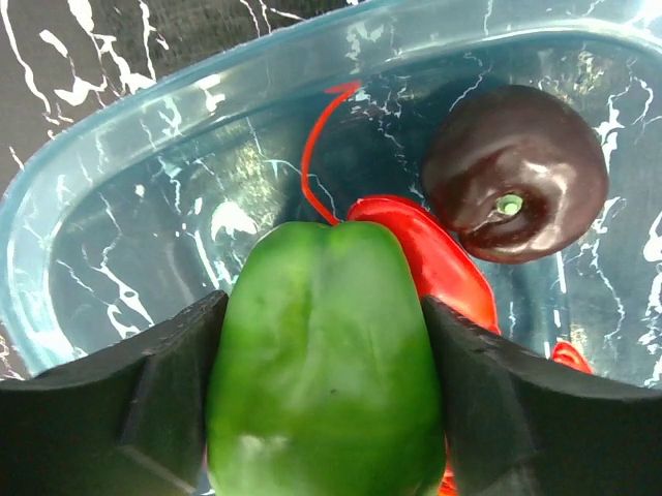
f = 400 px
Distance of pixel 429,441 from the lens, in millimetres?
about 103 mm

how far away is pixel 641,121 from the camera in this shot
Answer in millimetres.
about 178 mm

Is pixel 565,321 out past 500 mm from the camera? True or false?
false

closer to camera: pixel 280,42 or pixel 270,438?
pixel 270,438

